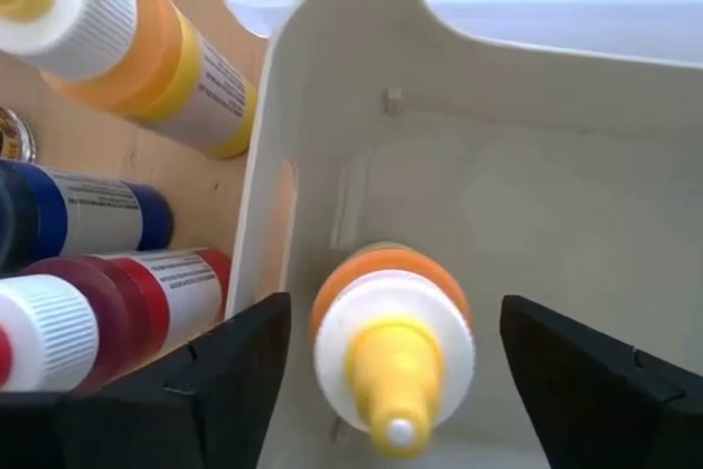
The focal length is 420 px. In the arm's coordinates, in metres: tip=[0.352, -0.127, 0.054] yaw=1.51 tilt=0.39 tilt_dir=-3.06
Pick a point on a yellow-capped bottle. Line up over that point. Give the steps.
Yellow-capped bottle: at (391, 313)
Going straight down, the gripper lands at: (394, 312)
Gap right in the image ≈ -0.001 m
Gap up in the image ≈ 0.004 m
Image right, in the arm's axes = (cos(yaw), sin(yaw)) = (cos(1.51), sin(1.51)) = (0.061, 0.998)
Image up, in the arm's axes = (-sin(yaw), cos(yaw)) = (-0.998, 0.061)
Move = gap right × image right + gap up × image up = -0.001 × (0.061, 0.998) + 0.004 × (-0.998, 0.061) = (-0.004, -0.001) m
New position = tip + move = (0.352, -0.127) + (-0.004, -0.001) = (0.348, -0.128) m
Distance to move = √((-0.004)² + (-0.001)²) = 0.004 m
Lined up before moving (within 0.02 m)? 0.004 < 0.02, so yes
